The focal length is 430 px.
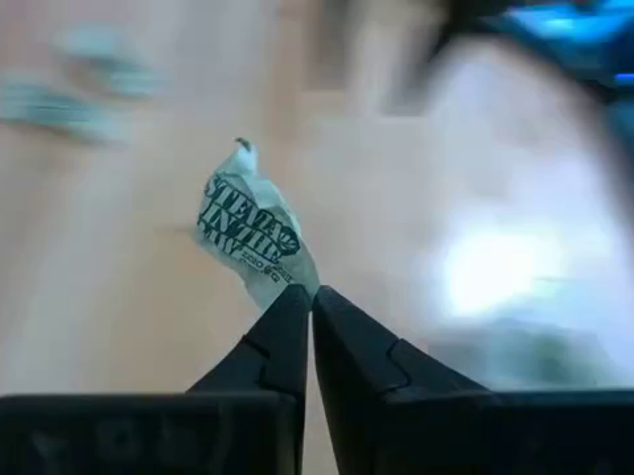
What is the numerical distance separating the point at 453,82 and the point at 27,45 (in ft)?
1.154

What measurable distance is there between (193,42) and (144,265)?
6.45 inches

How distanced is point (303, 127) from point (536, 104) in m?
0.320

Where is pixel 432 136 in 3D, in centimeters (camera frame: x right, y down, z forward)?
(9.3, -8.3, 36.1)

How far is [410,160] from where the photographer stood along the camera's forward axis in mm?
331

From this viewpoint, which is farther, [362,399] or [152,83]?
[152,83]

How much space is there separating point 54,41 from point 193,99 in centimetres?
8.1

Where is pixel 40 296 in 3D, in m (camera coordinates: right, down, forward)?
(-0.115, 0.024, 0.169)

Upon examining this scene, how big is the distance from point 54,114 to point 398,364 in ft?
0.716

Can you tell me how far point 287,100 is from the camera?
0.296 meters

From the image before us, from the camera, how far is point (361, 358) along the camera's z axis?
70 mm

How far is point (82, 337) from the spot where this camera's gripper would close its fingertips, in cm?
11.7

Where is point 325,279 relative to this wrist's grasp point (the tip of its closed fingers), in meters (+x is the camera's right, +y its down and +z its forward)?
(0.004, 0.005, 0.134)

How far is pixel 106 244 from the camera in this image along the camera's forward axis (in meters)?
0.192

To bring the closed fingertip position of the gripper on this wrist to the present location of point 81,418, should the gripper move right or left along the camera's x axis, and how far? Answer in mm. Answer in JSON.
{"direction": "left", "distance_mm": 20}

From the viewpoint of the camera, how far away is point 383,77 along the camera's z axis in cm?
36.7

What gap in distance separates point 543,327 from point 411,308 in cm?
11.5

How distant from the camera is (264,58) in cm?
30.4

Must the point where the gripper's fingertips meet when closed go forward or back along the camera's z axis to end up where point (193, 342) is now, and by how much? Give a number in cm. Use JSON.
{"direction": "forward", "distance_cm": 8.2}

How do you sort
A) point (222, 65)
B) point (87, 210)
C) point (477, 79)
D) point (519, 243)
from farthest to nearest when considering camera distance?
point (477, 79)
point (519, 243)
point (222, 65)
point (87, 210)

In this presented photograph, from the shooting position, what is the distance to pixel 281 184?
260 mm

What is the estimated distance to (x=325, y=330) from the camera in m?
0.088

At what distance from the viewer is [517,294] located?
0.320 metres

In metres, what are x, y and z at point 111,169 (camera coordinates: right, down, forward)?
(-0.104, -0.034, 0.209)

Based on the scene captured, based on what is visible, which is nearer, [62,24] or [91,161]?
[91,161]

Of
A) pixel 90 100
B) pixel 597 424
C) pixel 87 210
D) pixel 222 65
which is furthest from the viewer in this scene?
pixel 222 65

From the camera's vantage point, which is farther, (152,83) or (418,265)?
(418,265)
